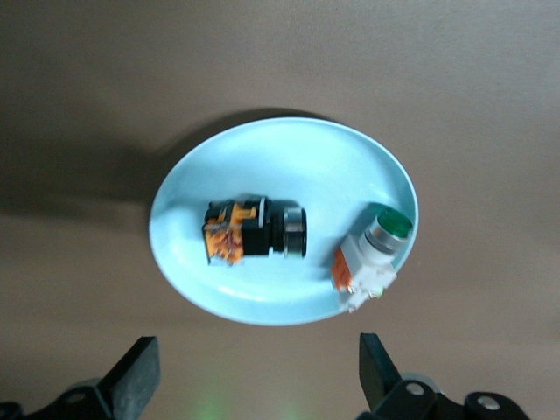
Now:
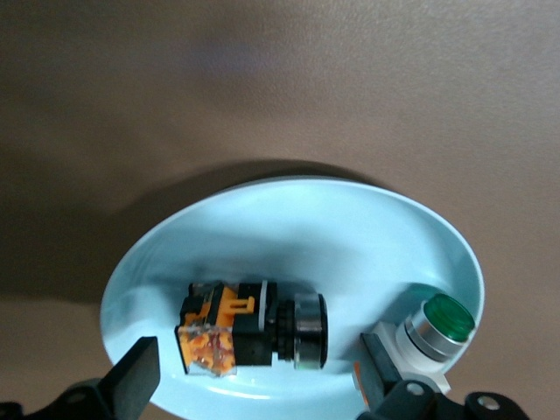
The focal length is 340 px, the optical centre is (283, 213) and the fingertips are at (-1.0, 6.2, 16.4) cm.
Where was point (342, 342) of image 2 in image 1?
[321, 252]
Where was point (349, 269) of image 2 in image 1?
[323, 190]
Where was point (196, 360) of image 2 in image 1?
[216, 252]
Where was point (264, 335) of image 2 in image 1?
[263, 231]
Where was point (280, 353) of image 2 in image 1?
[274, 247]
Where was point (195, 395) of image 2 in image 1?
[213, 292]
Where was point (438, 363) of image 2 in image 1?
[387, 256]
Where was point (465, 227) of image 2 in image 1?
[404, 157]
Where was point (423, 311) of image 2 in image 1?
[377, 220]
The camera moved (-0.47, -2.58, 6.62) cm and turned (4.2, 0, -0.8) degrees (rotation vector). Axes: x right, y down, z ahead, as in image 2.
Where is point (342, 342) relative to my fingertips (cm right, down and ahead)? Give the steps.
In image 1: (321, 252)
Lens distortion: small
Corrected for the turn = (321, 252) rotated by (-4.2, 0, 0.8) degrees = (321, 278)
Disparity in y = 278 - 342 = -64 px
Pixels from centre = 278 - 213 = 65 px
Depth = (focal length * move down - pixels from centre * move ahead) / disparity = (340 * (-2.58) - 65 * 6.62) / (-64) = (-877.2 - 430.3) / (-64) = -1307.5 / (-64) = 20.4 cm
Right of the camera = (x - centre x) * depth / focal length = (342 - 283) * 20.4 / 340 = 3.5 cm
Down from the camera = (y - centre y) * depth / focal length = (342 - 213) * 20.4 / 340 = 7.7 cm
From the fingertips = (right, down, depth) - fingertips = (3.5, 7.7, 20.4) - (-1.0, 6.2, 16.4) = (4.5, 1.5, 4.0) cm
Between the fingers? no
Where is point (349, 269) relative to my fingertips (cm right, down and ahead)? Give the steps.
In image 1: (323, 190)
Lens distortion: small
Corrected for the turn = (323, 190) rotated by (-4.2, 0, 0.8) degrees = (323, 216)
Disparity in y = 216 - 269 = -53 px
Pixels from centre = 216 - 213 = 3 px
Depth = (focal length * move down - pixels from centre * move ahead) / disparity = (340 * (-2.58) - 3 * 6.62) / (-53) = (-877.2 - 19.86) / (-53) = -897.06 / (-53) = 16.9 cm
Right of the camera = (x - centre x) * depth / focal length = (349 - 283) * 16.9 / 340 = 3.3 cm
Down from the camera = (y - centre y) * depth / focal length = (269 - 213) * 16.9 / 340 = 2.8 cm
From the fingertips = (right, down, depth) - fingertips = (3.3, 2.8, 16.9) - (-1.0, 6.2, 16.4) = (4.3, -3.4, 0.5) cm
Between the fingers? no
